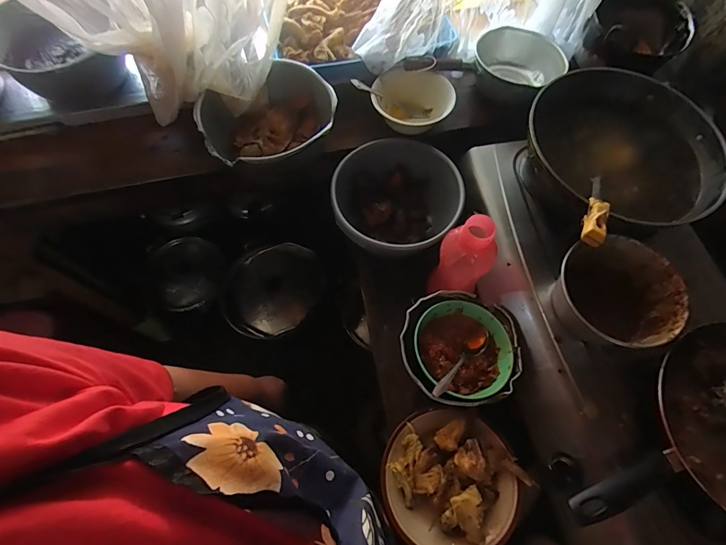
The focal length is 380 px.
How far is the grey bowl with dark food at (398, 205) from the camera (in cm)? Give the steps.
Opposite edges: (329, 196), (465, 195)
Physical size ≈ 26.5 cm
Apparent size = √((465 − 329)² + (196 − 195)²) = 136 px
Distance = focal length × physical size / apparent size = 380 × 26.5 / 136 = 74.0 cm
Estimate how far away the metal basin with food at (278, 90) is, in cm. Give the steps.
Opposite edges: (205, 147), (332, 87)
Physical size ≈ 24.8 cm
Apparent size = √((332 − 205)² + (147 − 87)²) = 140 px
Distance = focal length × physical size / apparent size = 380 × 24.8 / 140 = 67.3 cm
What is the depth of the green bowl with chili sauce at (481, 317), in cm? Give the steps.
Opposite edges: (462, 291), (462, 398)
Physical size ≈ 17.1 cm
Apparent size = 398 − 291 = 107 px
Distance = focal length × physical size / apparent size = 380 × 17.1 / 107 = 60.7 cm
